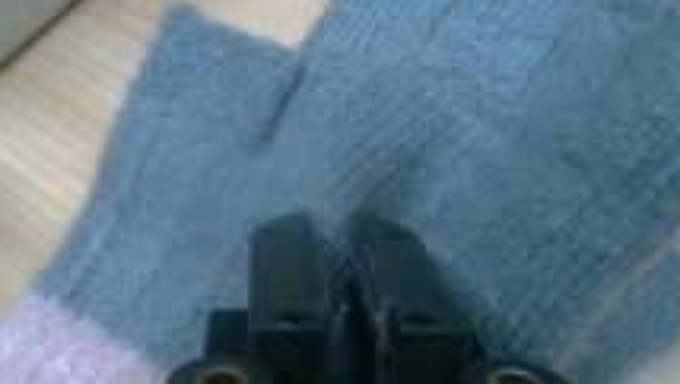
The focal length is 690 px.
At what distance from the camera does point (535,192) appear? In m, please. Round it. roughly 0.10 m
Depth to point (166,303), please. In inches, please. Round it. roughly 4 in
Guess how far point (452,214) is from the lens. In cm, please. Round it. roughly 10 cm
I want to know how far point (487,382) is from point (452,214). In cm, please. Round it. roughly 3 cm
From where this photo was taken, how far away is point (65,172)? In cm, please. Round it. roughly 18 cm
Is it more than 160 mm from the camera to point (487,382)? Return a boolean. false
